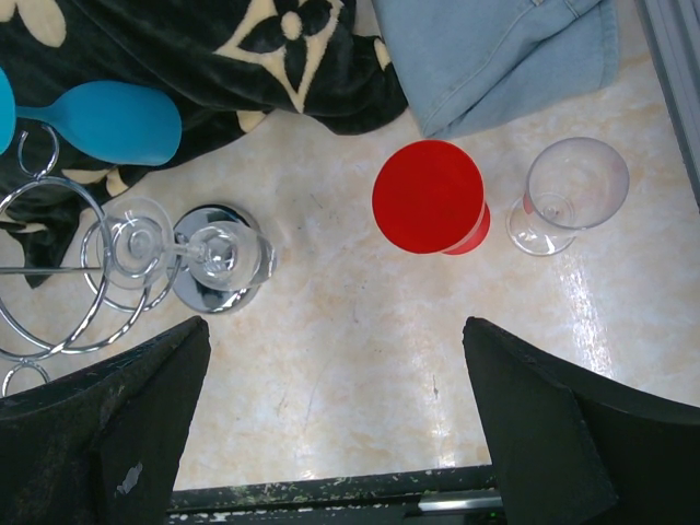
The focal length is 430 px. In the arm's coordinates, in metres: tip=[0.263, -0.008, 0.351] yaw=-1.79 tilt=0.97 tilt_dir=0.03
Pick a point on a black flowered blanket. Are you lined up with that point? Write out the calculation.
Black flowered blanket: at (232, 60)
Where the gripper would land if lowered straight down: (446, 302)
Gap right in the picture ~ -0.194 m
Gap up in the picture ~ 0.239 m
Picture right, in the arm's axes = (cos(yaw), sin(yaw)) = (cos(-1.79), sin(-1.79)) = (-0.217, -0.976)
Picture up, in the arm's axes = (-sin(yaw), cos(yaw)) = (0.976, -0.217)
Move = gap right * picture right + gap up * picture up = -0.194 * (-0.217, -0.976) + 0.239 * (0.976, -0.217) = (0.275, 0.137) m
Target = tip + move = (0.263, -0.008) + (0.275, 0.137) = (0.538, 0.129) m
Length of the move = sqrt(0.275**2 + 0.137**2) = 0.307 m
Lined up (within 0.02 m)? 0.307 >= 0.02, so no
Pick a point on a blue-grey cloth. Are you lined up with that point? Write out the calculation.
Blue-grey cloth: at (479, 65)
Where the gripper would land if lowered straight down: (446, 302)
Gap right in the picture ~ 0.040 m
Gap up in the picture ~ 0.236 m
Picture right, in the arm's axes = (cos(yaw), sin(yaw)) = (cos(-1.79), sin(-1.79)) = (-0.217, -0.976)
Picture up, in the arm's axes = (-sin(yaw), cos(yaw)) = (0.976, -0.217)
Move = gap right * picture right + gap up * picture up = 0.040 * (-0.217, -0.976) + 0.236 * (0.976, -0.217) = (0.222, -0.090) m
Target = tip + move = (0.263, -0.008) + (0.222, -0.090) = (0.485, -0.098) m
Length of the move = sqrt(0.222**2 + (-0.090)**2) = 0.240 m
Lined up (within 0.02 m)? 0.240 >= 0.02, so no
